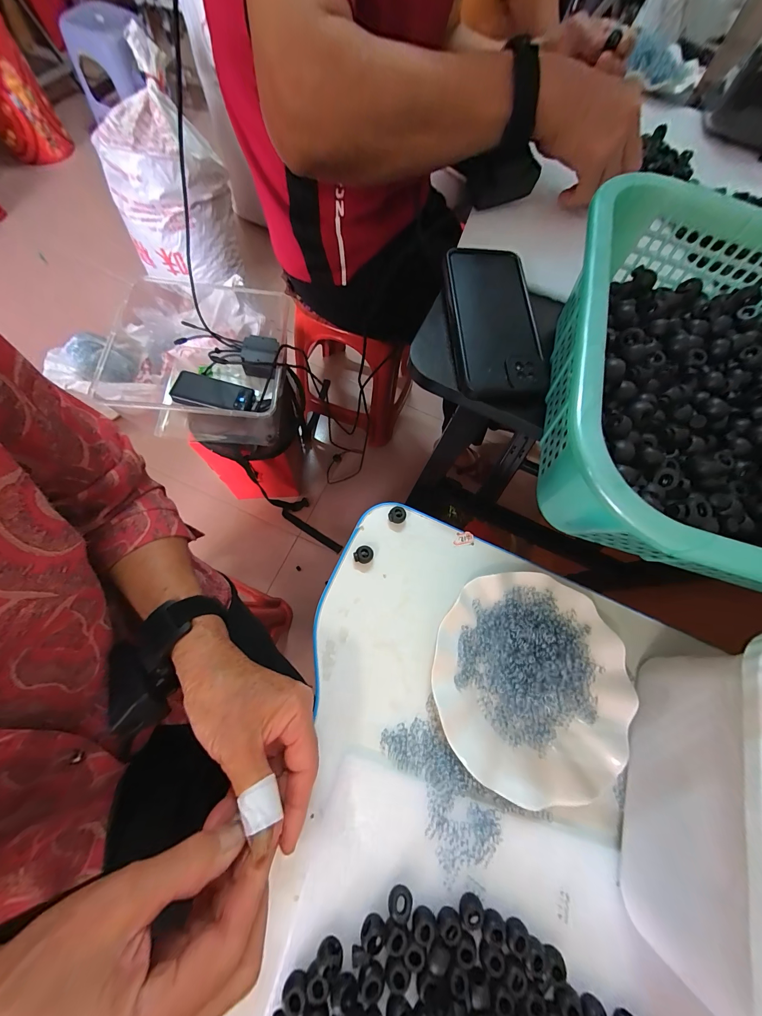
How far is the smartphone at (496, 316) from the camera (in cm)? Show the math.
Edges: (480, 249), (507, 403)
Real span parallel to the image plane ~ 14.4 cm
Span in the image = sqrt((507 - 480)**2 + (403 - 249)**2) = 156 px
Focal length ~ 320 px
Distance from the camera = focal length * real span / span in the image = 320 * 14.4 / 156 = 29.5 cm
